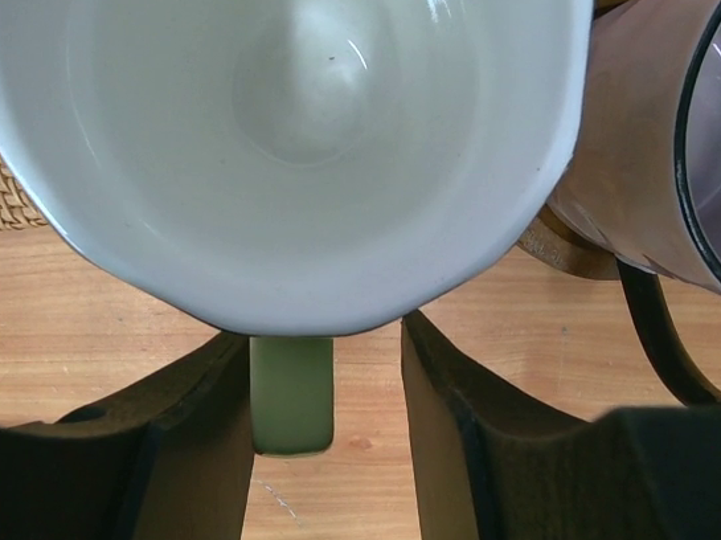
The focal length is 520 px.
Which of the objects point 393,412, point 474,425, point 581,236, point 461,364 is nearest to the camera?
point 474,425

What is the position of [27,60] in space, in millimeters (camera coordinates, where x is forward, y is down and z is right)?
(67, -28, -45)

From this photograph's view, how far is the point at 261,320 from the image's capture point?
7.4 cm

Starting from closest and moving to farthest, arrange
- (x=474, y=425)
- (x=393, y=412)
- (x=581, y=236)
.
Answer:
(x=474, y=425) → (x=581, y=236) → (x=393, y=412)

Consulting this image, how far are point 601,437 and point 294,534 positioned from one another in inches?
8.50

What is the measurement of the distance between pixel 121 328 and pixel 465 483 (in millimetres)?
164

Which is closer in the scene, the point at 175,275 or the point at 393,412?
the point at 175,275

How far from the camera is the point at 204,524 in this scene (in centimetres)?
8.8

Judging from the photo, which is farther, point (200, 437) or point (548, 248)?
point (548, 248)

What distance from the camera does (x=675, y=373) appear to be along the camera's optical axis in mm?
156

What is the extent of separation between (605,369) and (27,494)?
218mm

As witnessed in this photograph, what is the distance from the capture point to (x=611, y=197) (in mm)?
129

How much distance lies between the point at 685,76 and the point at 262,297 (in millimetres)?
90

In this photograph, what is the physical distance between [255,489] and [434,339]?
0.138m

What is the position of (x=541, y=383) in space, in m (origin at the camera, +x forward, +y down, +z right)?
(0.217, 0.047, 0.076)

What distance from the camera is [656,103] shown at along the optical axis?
10.5 cm

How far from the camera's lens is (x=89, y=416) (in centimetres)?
7.3

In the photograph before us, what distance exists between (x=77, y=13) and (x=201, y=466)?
0.238 ft

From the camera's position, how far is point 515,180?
7.9 centimetres

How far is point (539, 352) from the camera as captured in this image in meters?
0.213

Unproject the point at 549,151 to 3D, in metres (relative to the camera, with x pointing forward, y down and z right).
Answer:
(0.076, -0.018, 0.028)

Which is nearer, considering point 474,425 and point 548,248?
point 474,425

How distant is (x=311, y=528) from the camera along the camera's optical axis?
22.4 centimetres
